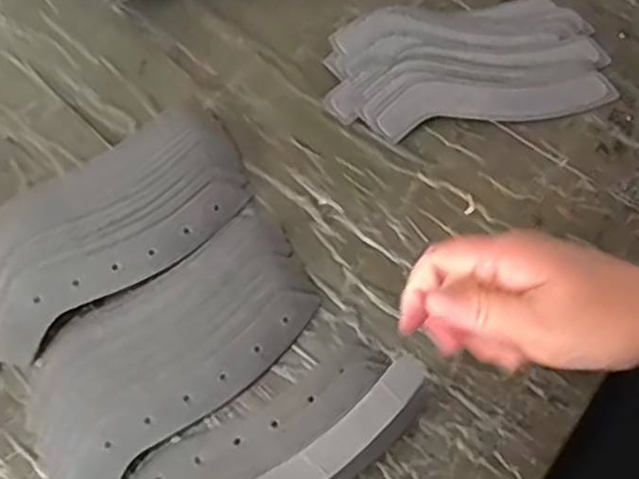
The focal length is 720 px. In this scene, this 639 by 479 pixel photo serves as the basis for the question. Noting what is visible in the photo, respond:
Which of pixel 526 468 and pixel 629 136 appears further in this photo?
pixel 629 136

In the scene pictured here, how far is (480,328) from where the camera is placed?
0.335 m

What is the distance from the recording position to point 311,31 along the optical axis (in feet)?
1.662

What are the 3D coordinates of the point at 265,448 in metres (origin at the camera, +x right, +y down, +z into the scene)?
(-0.027, 0.110, 0.399)

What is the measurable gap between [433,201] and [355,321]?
93 mm

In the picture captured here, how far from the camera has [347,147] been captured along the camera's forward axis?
471mm

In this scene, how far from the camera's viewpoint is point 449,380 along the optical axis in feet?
1.357

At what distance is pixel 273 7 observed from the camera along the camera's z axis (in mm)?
519

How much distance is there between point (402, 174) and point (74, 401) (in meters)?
0.232

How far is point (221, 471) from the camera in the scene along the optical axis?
15.67 inches

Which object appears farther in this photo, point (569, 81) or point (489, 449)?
point (569, 81)

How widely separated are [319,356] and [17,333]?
17.0 cm

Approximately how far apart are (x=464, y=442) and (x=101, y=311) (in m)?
0.222

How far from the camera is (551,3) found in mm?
496

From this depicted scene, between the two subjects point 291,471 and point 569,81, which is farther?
point 569,81

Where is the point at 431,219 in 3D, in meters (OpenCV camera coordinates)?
(0.072, -0.014, 0.448)

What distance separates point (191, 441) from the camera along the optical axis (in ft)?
1.351

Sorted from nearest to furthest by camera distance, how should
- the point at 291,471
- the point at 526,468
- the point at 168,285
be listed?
the point at 291,471, the point at 526,468, the point at 168,285

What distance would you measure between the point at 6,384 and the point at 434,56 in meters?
0.329

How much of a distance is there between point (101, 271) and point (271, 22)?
0.705 feet

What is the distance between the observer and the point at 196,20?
1.705 ft

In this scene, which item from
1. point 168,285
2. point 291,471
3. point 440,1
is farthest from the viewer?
point 440,1

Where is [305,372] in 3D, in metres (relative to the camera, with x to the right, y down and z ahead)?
(-0.006, 0.074, 0.419)
